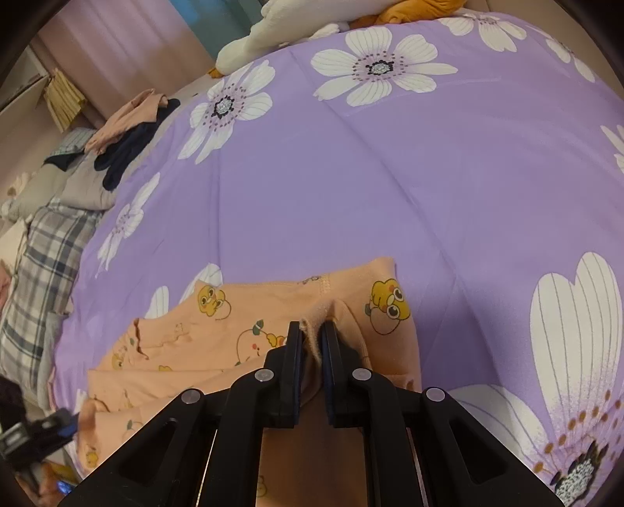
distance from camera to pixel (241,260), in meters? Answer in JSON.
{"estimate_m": 0.181}

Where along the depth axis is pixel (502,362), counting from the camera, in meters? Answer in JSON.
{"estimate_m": 0.080}

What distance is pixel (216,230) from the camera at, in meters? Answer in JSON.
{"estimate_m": 0.218}

